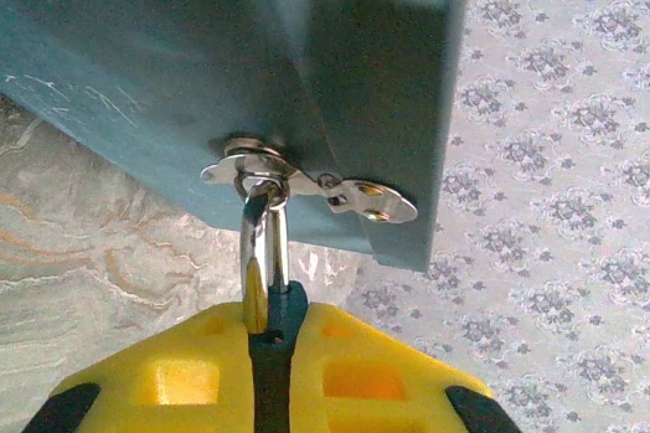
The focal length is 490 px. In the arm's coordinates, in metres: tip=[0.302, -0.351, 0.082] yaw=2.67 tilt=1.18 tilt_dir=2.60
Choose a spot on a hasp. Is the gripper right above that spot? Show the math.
Hasp: at (308, 186)
Where the gripper would land: (19, 249)
Offset right in the image ≈ 0.020 m
Offset up in the image ≈ 0.022 m
Image right, in the arm's axes = (cos(yaw), sin(yaw)) = (cos(2.67), sin(2.67)) = (-0.891, 0.454)
Image up, in the arm's axes = (-sin(yaw), cos(yaw)) = (-0.454, -0.891)
Move = offset right × image right + offset up × image up = 0.020 × (-0.891, 0.454) + 0.022 × (-0.454, -0.891) = (-0.028, -0.011) m
New position = tip + move = (0.302, -0.351) + (-0.028, -0.011) = (0.274, -0.362) m
Length of the move = √((-0.028)² + (-0.011)²) = 0.030 m
Lined up (within 0.02 m)? 0.030 ≥ 0.02, so no
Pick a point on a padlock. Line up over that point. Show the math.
Padlock: at (280, 263)
Where the gripper would land: (19, 249)
Offset right in the image ≈ 0.001 m
Offset up in the image ≈ 0.018 m (measured in the arm's xy plane; from this camera angle, the point appears below the landing spot)
Image right, in the arm's axes = (cos(yaw), sin(yaw)) = (cos(2.67), sin(2.67)) = (-0.891, 0.454)
Image up, in the arm's axes = (-sin(yaw), cos(yaw)) = (-0.454, -0.891)
Move = offset right × image right + offset up × image up = 0.001 × (-0.891, 0.454) + 0.018 × (-0.454, -0.891) = (-0.009, -0.016) m
New position = tip + move = (0.302, -0.351) + (-0.009, -0.016) = (0.293, -0.367) m
Length of the move = √((-0.009)² + (-0.016)²) = 0.018 m
Lined up before moving (within 0.02 m)? 0.018 < 0.02, so yes
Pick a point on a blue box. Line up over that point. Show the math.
Blue box: at (173, 15)
Where the gripper would land: (19, 249)
Offset right in the image ≈ -0.007 m (measured in the arm's xy plane; from this camera angle, the point appears right of the landing spot)
Offset up in the image ≈ 0.062 m
Image right, in the arm's axes = (cos(yaw), sin(yaw)) = (cos(2.67), sin(2.67)) = (-0.891, 0.454)
Image up, in the arm's axes = (-sin(yaw), cos(yaw)) = (-0.454, -0.891)
Move = offset right × image right + offset up × image up = -0.007 × (-0.891, 0.454) + 0.062 × (-0.454, -0.891) = (-0.022, -0.058) m
New position = tip + move = (0.302, -0.351) + (-0.022, -0.058) = (0.280, -0.409) m
Length of the move = √((-0.022)² + (-0.058)²) = 0.062 m
Lined up before moving (within 0.02 m)? 0.062 ≥ 0.02, so no
